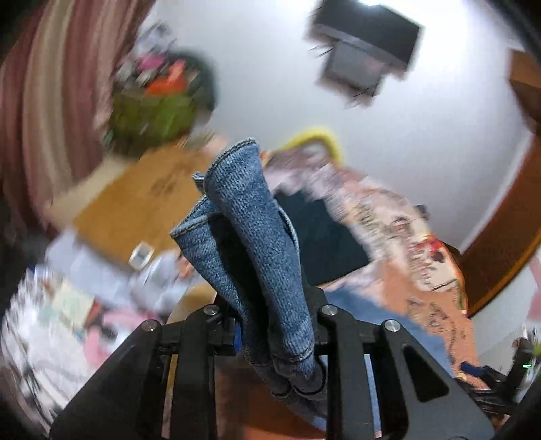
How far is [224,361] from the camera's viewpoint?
0.758 feet

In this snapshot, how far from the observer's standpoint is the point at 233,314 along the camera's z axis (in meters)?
0.082

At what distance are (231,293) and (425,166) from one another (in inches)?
75.35

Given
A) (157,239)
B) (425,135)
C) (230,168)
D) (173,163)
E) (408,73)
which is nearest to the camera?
(230,168)

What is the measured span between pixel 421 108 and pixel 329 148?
33.48 inches

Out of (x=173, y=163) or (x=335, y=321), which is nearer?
(x=335, y=321)

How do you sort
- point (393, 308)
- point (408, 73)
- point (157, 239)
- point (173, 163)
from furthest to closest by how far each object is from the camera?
1. point (408, 73)
2. point (173, 163)
3. point (157, 239)
4. point (393, 308)

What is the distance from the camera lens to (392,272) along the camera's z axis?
0.419 meters

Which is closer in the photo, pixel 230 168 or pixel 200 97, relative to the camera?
pixel 230 168

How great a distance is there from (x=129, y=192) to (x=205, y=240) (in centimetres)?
58.4

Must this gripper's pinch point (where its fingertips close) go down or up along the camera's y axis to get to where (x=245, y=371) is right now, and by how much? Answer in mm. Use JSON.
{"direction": "down", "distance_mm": 171}

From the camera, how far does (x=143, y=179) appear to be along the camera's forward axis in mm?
558

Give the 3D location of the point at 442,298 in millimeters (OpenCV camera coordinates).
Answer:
(530, 249, 448)

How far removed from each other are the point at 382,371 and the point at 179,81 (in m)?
1.536

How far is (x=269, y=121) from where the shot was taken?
1.444m

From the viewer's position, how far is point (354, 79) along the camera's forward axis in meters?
1.080

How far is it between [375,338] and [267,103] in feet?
5.162

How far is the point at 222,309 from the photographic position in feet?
0.276

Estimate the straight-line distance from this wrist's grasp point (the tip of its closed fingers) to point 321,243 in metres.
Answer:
0.356

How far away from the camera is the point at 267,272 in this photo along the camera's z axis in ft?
0.215

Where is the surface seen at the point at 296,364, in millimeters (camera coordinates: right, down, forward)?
(9, 57, 66)

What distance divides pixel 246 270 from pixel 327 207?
56.1 cm

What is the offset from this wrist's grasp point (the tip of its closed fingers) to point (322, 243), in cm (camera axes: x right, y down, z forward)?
(11.6, 2.4, 33.5)

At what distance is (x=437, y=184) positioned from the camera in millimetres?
1439

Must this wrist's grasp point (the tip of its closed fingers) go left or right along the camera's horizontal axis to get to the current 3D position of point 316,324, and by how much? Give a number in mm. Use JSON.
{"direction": "right", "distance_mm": 19}

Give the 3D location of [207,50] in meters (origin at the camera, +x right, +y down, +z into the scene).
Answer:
(-0.484, -1.261, 1.138)
